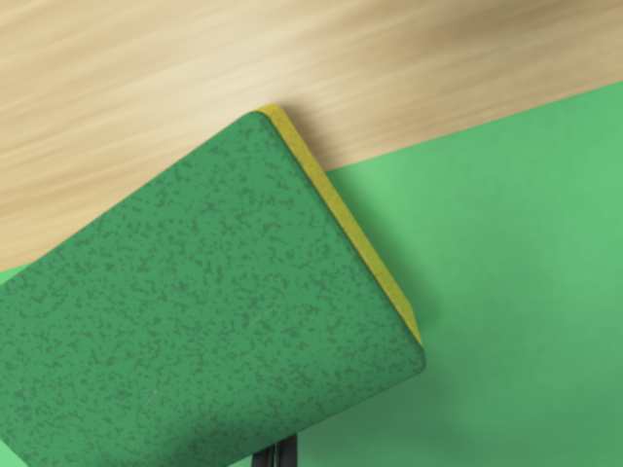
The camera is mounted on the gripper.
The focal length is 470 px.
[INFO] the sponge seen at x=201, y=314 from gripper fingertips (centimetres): 5.4
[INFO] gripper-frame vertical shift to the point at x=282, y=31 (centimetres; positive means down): -11.4
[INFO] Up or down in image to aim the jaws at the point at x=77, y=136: up
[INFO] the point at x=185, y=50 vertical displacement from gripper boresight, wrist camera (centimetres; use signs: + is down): -10.9
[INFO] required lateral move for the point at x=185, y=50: left
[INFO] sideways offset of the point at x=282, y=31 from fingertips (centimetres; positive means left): -0.4
